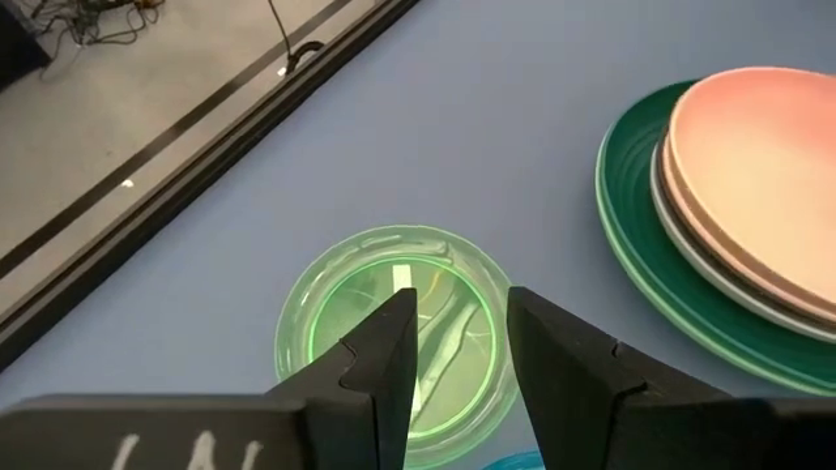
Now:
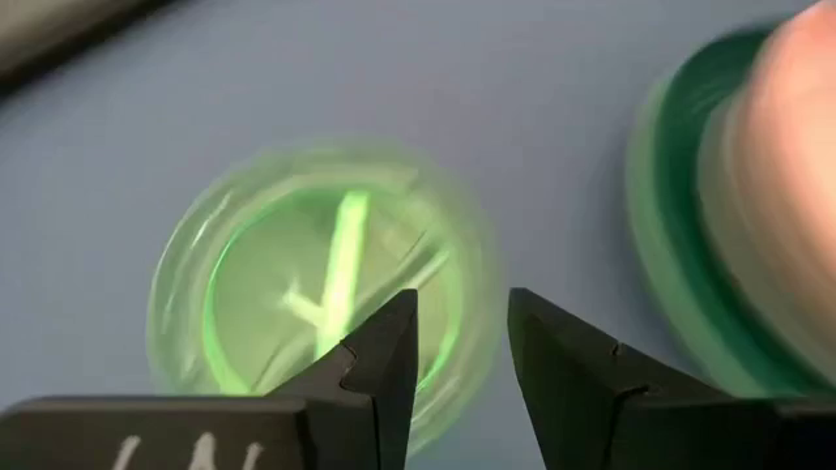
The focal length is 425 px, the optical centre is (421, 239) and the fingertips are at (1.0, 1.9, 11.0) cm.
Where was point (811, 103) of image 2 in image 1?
[710, 142]
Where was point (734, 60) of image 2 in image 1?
[657, 112]
